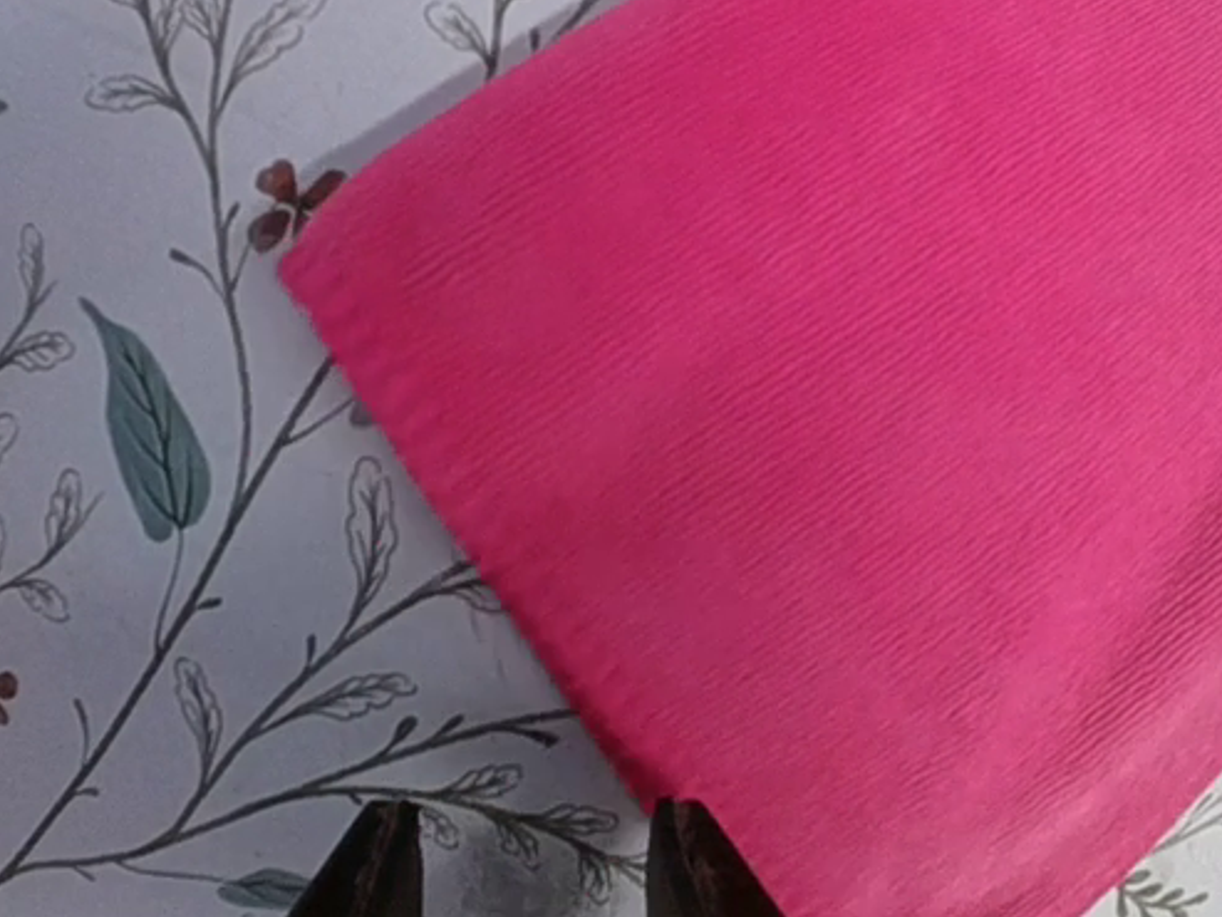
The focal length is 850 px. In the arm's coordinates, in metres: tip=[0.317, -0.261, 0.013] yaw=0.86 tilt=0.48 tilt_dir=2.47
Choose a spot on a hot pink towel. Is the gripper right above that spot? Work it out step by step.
Hot pink towel: at (846, 335)
Where the gripper would land: (536, 804)
Error right in the image ≈ 0.041 m
Error up in the image ≈ 0.061 m
Image right, in the arm's axes = (cos(yaw), sin(yaw)) = (cos(0.86), sin(0.86)) = (0.652, 0.758)
Image up, in the arm's axes = (-sin(yaw), cos(yaw)) = (-0.758, 0.652)
Move = error right * image right + error up * image up = 0.041 * (0.652, 0.758) + 0.061 * (-0.758, 0.652) = (-0.020, 0.071) m
Goal = tip + move = (0.317, -0.261) + (-0.020, 0.071) = (0.297, -0.190) m
Length of the move = sqrt((-0.020)^2 + 0.071^2) = 0.074 m
Lined up (within 0.02 m)? 0.074 >= 0.02, so no
